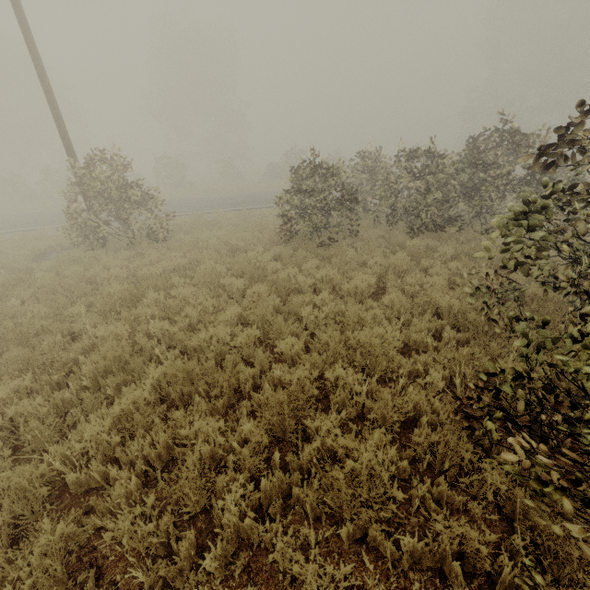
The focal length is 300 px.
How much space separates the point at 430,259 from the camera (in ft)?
27.5

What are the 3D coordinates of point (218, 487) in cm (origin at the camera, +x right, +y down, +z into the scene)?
(-81, 201, 309)

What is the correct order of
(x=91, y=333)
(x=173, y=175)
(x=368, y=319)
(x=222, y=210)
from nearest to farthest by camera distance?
(x=368, y=319)
(x=91, y=333)
(x=222, y=210)
(x=173, y=175)

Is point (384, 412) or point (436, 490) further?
point (384, 412)

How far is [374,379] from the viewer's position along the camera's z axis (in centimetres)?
447

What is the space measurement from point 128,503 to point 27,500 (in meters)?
1.01

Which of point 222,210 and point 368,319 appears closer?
point 368,319

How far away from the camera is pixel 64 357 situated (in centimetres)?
516

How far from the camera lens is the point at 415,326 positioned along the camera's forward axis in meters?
5.32

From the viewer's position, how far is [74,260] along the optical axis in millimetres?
10336

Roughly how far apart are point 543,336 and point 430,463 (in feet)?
6.07

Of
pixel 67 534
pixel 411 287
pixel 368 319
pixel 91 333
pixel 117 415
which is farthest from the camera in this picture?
pixel 411 287

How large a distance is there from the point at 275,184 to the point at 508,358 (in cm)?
2661

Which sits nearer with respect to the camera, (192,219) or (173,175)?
(192,219)

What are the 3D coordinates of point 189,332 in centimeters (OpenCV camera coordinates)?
(-224, 79, 627)

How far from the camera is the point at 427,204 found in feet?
31.2

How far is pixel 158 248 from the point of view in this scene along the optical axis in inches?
435

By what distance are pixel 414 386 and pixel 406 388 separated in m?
0.14
